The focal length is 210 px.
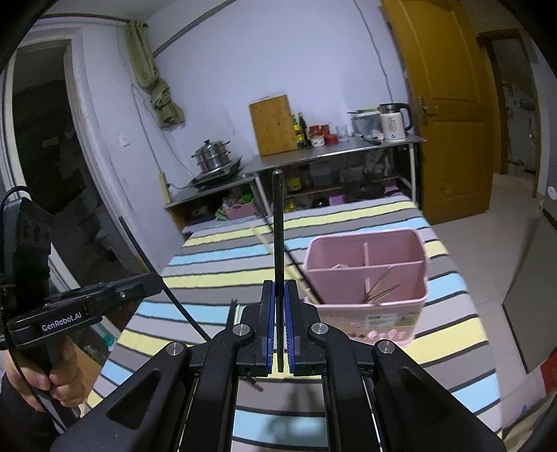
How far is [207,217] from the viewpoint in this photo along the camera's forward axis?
5.240 ft

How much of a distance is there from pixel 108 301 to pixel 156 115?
6.124 feet

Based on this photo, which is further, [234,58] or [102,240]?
[102,240]

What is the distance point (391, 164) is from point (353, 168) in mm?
325

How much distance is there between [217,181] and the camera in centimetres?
138.1

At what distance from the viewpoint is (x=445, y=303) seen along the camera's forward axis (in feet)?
0.836

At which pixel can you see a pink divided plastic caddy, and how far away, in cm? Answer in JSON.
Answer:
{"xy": [368, 309], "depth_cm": 21.0}

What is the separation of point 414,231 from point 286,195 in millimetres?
1455

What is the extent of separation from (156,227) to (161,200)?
0.209 meters

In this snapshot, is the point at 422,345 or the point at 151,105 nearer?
the point at 422,345

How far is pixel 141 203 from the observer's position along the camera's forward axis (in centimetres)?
125.4

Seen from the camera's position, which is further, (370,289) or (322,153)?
(322,153)

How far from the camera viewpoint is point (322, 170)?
60.59 inches

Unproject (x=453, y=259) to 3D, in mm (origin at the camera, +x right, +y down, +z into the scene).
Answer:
(1179, 177, 1062)

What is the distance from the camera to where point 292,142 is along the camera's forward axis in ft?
4.925

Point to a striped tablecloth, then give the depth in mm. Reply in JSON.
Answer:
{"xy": [216, 278], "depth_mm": 514}

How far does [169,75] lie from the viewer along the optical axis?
1321 millimetres

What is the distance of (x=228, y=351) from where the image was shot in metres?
0.066

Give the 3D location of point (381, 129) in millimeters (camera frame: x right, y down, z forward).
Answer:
(707, -701, 1203)
